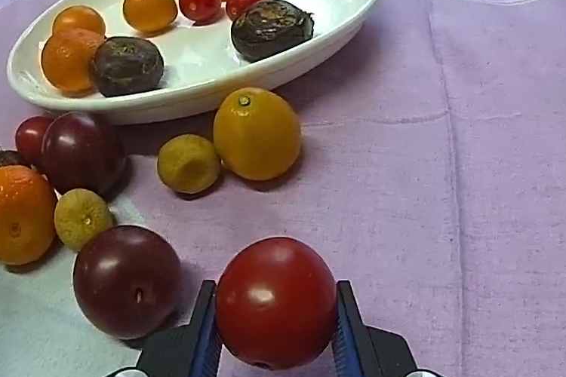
1. Does the yellow orange seen at column 256, row 133 fail to be nearer the camera than the red tomato seen at column 275, row 301?
A: yes
B: no
A: yes
2. Suppose we store range-from-camera for the red tomato seen at column 275, row 301 and the yellow orange seen at column 256, row 133. Which gets the minimum of the two ranges, the yellow orange seen at column 256, row 133 or the red tomato seen at column 275, row 301?
A: the yellow orange
B: the red tomato
B: the red tomato
